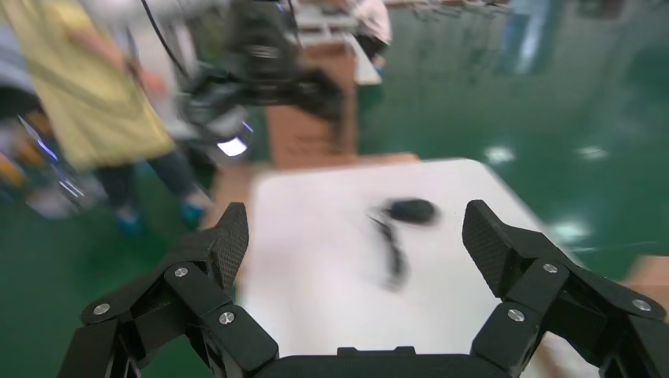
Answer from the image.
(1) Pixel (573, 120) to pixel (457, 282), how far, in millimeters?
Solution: Best guess: 2230 mm.
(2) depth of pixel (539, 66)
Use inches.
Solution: Depth: 109.6 in.
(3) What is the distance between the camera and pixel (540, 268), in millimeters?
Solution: That's 97 mm.
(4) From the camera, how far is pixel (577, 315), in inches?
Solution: Close to 3.7 in.
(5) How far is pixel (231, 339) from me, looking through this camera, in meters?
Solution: It's 0.075 m away.
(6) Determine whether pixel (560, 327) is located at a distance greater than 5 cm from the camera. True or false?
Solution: true
